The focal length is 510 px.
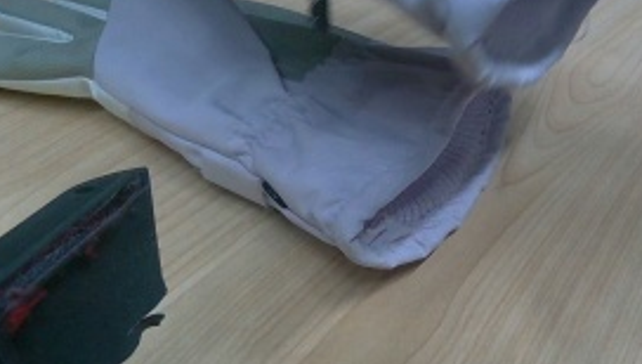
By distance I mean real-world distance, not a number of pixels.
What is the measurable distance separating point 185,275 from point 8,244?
3.79 inches

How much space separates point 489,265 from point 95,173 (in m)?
0.145

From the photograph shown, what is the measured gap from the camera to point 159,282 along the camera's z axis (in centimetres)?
8.9

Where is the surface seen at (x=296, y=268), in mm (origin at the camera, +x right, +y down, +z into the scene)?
(-7, 27, 161)

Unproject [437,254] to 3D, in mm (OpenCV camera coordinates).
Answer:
(38, 23, 165)

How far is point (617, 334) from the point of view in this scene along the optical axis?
141 millimetres

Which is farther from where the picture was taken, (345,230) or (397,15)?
(397,15)

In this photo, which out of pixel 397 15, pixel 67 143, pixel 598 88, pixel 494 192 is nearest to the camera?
pixel 494 192

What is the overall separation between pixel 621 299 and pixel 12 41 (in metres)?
0.257

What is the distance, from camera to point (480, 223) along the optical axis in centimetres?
17.5

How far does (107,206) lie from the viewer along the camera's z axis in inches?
2.99

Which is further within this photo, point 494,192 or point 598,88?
point 598,88

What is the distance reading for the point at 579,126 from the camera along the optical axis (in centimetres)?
21.9

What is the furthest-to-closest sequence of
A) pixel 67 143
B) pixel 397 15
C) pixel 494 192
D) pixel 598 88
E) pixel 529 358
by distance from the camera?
1. pixel 397 15
2. pixel 598 88
3. pixel 67 143
4. pixel 494 192
5. pixel 529 358

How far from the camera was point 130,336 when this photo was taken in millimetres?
81

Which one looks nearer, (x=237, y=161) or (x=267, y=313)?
(x=267, y=313)

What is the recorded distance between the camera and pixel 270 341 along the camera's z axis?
14.2 centimetres

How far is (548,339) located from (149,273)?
111 millimetres

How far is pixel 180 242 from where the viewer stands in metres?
0.170

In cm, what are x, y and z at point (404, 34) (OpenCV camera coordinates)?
(4.7, -8.3, 28.4)

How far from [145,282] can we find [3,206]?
12.7 centimetres

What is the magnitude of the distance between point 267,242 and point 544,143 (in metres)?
0.124

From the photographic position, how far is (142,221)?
0.083 meters
